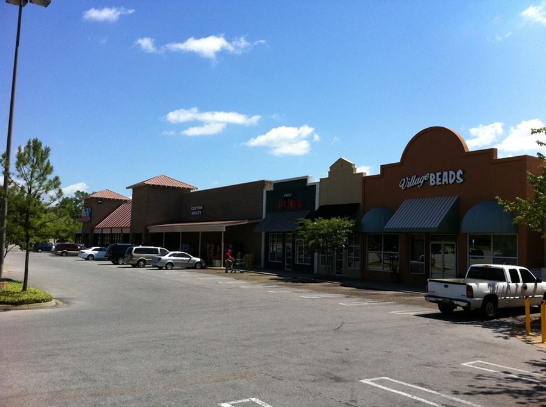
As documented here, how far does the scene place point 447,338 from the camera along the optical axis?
11.1 m

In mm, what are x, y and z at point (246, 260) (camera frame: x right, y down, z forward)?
(-2103, 4489, 37594)

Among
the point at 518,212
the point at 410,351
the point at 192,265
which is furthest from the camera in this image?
the point at 192,265

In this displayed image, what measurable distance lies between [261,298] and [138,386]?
11.9 m

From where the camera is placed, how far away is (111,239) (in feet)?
218

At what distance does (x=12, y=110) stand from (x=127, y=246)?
24.6 meters

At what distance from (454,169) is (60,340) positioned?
19.9 metres

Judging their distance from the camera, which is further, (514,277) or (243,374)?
(514,277)

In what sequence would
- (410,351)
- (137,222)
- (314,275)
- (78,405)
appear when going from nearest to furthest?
(78,405) → (410,351) → (314,275) → (137,222)

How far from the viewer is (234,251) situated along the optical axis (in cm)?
4006

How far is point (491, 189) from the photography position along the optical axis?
21953mm

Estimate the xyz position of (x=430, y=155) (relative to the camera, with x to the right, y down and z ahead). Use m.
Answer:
(8.23, -2.49, 25.05)

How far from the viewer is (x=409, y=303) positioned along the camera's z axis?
17953 millimetres

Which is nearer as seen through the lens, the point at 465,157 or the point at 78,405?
the point at 78,405

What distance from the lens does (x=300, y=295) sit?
19797 mm

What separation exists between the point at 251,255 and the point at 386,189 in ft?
46.2

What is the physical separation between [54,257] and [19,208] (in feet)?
131

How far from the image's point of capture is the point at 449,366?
27.0 ft

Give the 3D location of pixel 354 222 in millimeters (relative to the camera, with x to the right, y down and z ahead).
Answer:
(4665, 1075, 27594)

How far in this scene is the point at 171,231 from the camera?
148 ft

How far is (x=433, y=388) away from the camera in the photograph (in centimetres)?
685

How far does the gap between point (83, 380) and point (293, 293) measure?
47.1 ft

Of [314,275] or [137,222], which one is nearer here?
[314,275]
